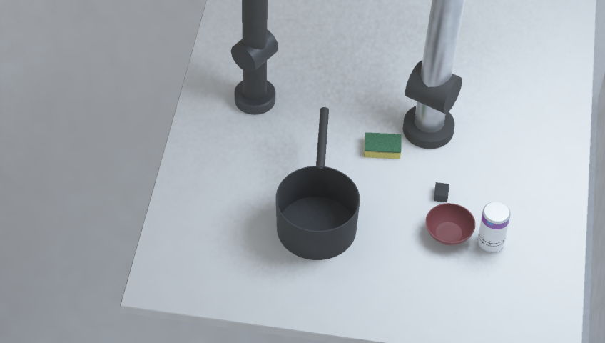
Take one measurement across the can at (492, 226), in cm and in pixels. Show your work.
True span ≈ 6.2 cm
Edges: (480, 224), (506, 229)
Apparent span = √((506 - 480)² + (229 - 224)²) = 26 px
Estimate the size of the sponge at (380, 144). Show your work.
True span ≈ 9.0 cm
Edges: (365, 144), (400, 146)
Apparent span = √((400 - 365)² + (146 - 144)²) = 35 px
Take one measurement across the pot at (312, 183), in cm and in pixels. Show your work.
True span ≈ 17.8 cm
Edges: (279, 184), (353, 182)
Apparent span = √((353 - 279)² + (184 - 182)²) = 74 px
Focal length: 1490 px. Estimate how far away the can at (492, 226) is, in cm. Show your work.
Distance = focal length × true span / apparent span = 1490 × 6.2 / 26 = 355.3 cm
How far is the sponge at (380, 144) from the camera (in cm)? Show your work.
Distance = focal length × true span / apparent span = 1490 × 9.0 / 35 = 383.1 cm
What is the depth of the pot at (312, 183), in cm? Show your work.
Distance = focal length × true span / apparent span = 1490 × 17.8 / 74 = 358.4 cm
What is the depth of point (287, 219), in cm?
349.3
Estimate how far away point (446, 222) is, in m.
3.64
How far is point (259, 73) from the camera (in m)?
3.77
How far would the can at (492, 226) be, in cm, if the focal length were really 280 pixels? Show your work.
Distance = focal length × true span / apparent span = 280 × 6.2 / 26 = 66.8 cm
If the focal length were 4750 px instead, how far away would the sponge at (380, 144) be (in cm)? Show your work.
Distance = focal length × true span / apparent span = 4750 × 9.0 / 35 = 1221.4 cm
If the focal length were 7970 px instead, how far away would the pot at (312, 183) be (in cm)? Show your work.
Distance = focal length × true span / apparent span = 7970 × 17.8 / 74 = 1917.1 cm
